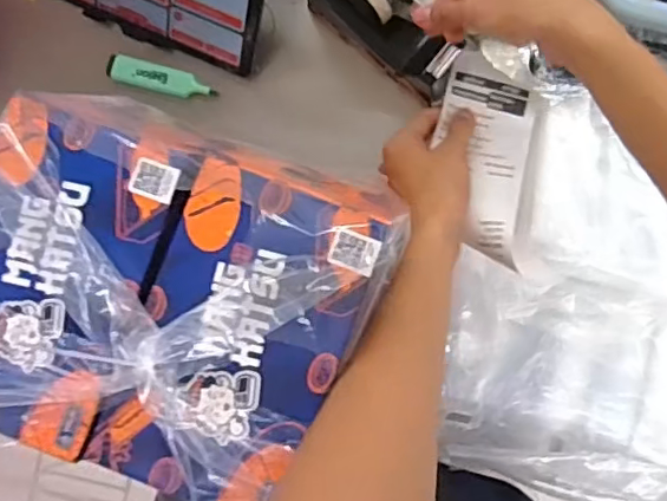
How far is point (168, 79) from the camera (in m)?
0.630
